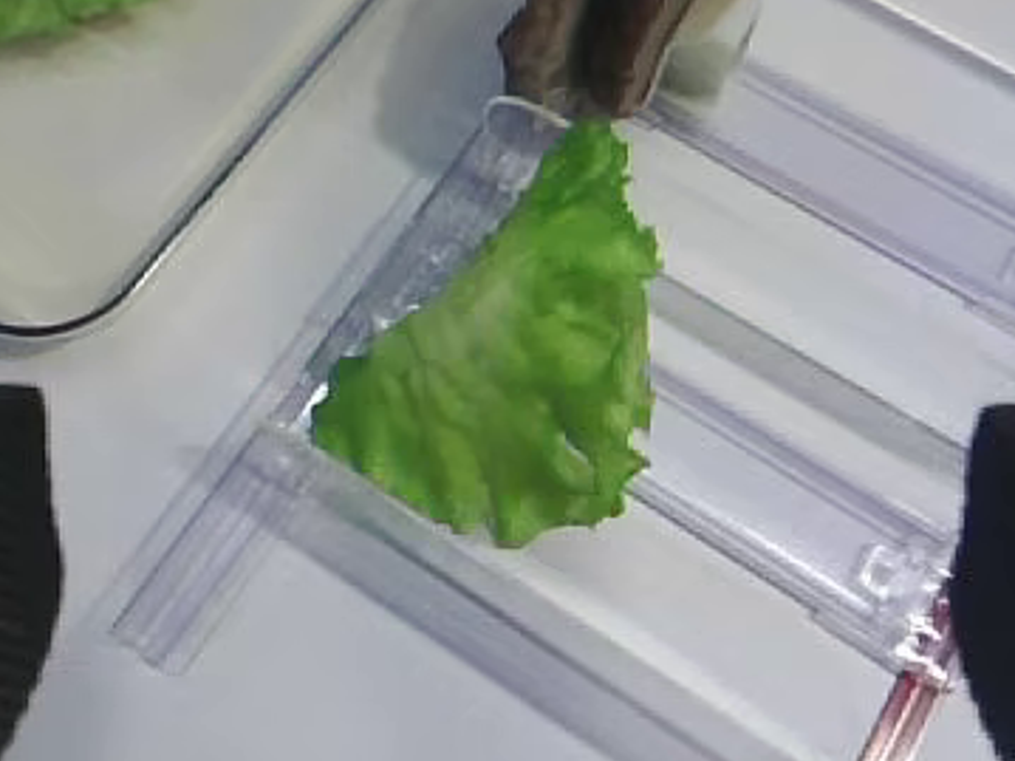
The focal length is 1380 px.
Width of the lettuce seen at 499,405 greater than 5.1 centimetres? yes
